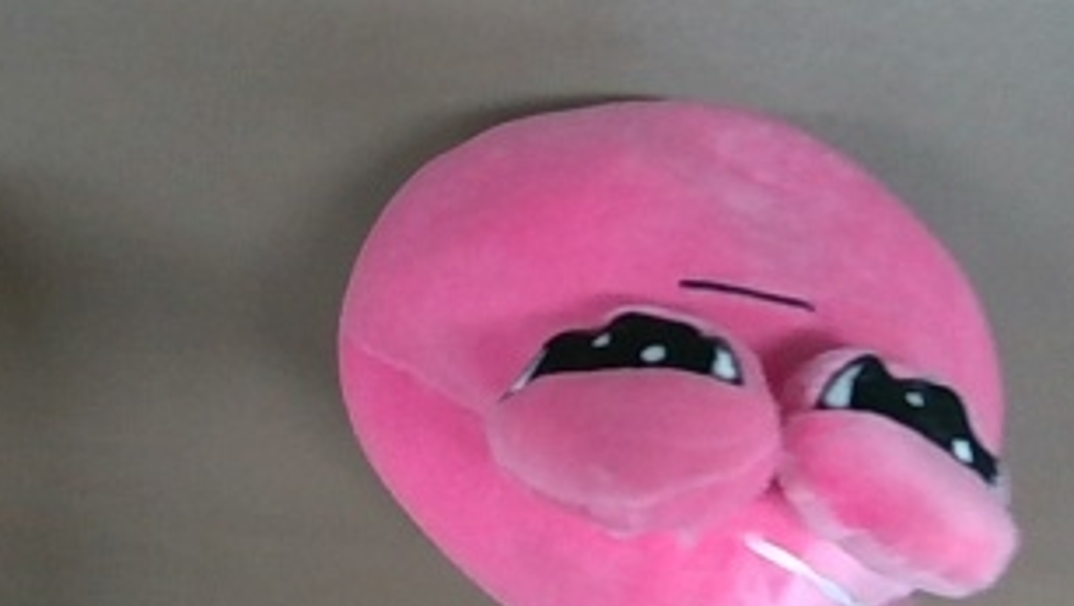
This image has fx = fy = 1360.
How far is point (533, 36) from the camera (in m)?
0.439
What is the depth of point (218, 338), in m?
0.465
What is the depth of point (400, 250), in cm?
35.8
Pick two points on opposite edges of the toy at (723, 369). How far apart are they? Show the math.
Real span ≈ 16.8 cm
Edge pixels: (374, 465), (975, 301)
Span in pixels = √((975 - 374)² + (465 - 301)²) = 623 px
